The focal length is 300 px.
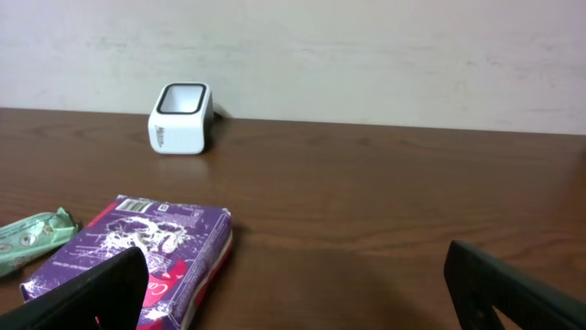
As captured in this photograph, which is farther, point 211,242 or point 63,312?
point 211,242

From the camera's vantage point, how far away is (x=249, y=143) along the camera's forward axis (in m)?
0.525

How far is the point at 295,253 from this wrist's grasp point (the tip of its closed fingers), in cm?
22.4

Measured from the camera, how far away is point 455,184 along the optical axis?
0.421m

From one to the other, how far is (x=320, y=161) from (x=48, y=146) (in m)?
0.469

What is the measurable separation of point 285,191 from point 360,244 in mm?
127

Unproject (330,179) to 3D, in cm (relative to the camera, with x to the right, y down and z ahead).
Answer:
(5.9, 2.2, 43.0)

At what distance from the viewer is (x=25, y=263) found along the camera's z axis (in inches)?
11.21

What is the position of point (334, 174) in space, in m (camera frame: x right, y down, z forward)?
(0.065, 0.016, 0.440)

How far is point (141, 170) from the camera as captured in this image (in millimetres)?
448

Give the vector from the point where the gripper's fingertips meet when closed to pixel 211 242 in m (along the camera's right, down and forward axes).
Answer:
(-0.067, 0.033, 0.160)

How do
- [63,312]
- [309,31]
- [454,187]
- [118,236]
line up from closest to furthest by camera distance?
[63,312]
[118,236]
[454,187]
[309,31]

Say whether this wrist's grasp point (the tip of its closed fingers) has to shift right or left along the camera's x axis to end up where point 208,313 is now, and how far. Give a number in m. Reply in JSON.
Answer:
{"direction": "left", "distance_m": 0.070}

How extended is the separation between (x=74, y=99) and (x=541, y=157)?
0.904 m

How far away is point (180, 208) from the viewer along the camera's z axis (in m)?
0.284

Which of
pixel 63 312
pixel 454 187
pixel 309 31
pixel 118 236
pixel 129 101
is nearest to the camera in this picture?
pixel 63 312

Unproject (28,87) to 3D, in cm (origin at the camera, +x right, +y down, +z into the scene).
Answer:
(-55.8, -16.2, 62.8)

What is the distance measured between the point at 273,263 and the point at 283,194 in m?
0.114

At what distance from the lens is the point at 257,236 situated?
333mm

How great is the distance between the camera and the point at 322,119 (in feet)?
1.990

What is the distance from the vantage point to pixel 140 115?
2.061 ft

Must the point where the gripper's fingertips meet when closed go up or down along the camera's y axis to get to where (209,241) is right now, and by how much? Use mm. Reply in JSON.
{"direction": "down", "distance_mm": 31}

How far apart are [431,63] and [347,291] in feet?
1.464

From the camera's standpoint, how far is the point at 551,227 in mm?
346

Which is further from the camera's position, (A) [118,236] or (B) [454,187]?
(B) [454,187]

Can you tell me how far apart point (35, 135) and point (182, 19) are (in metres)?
0.349

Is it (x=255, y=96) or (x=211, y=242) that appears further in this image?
(x=255, y=96)
